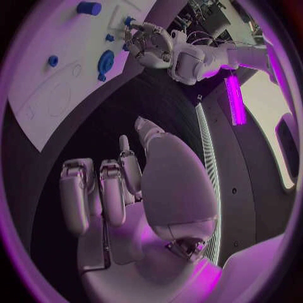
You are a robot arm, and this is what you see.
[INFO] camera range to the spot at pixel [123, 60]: 11 in
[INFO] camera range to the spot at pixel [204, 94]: 93 in
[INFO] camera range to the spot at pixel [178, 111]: 63 in
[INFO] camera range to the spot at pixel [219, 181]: 46 in
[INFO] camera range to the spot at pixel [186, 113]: 73 in
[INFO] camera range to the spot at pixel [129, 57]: 12 in
